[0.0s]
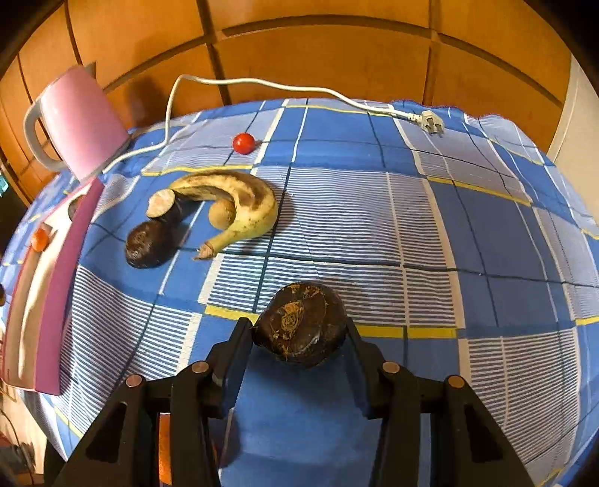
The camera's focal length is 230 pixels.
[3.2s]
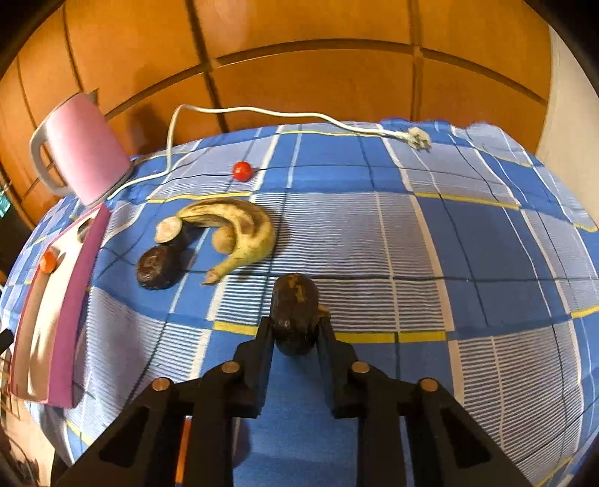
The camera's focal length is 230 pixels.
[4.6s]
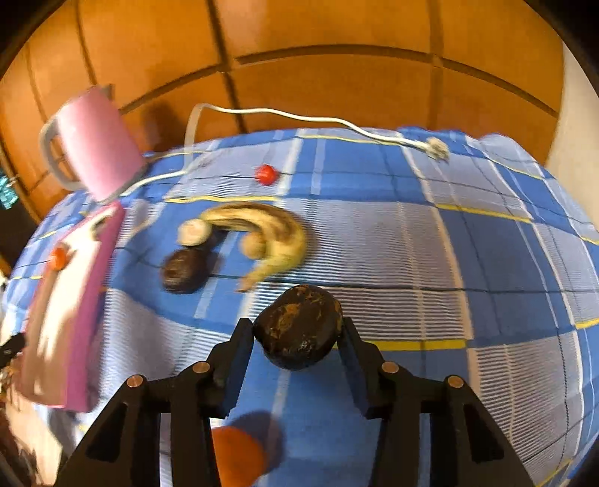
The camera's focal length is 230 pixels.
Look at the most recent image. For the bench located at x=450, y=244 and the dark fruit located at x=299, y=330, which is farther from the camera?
the bench
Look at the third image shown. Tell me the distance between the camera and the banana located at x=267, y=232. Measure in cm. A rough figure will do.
roughly 19 centimetres
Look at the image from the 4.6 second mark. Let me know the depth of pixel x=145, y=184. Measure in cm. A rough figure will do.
roughly 33 centimetres
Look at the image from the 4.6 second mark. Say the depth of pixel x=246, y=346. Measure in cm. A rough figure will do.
roughly 10 centimetres
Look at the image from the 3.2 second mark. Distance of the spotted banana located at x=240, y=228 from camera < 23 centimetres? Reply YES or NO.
YES
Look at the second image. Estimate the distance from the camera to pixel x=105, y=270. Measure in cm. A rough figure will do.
roughly 17 centimetres
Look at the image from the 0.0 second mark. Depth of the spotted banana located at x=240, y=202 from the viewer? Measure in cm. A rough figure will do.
roughly 16 centimetres
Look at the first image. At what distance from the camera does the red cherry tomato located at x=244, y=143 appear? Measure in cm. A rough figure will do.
roughly 23 centimetres
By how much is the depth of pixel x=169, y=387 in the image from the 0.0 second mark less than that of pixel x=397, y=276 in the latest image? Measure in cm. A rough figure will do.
10 centimetres
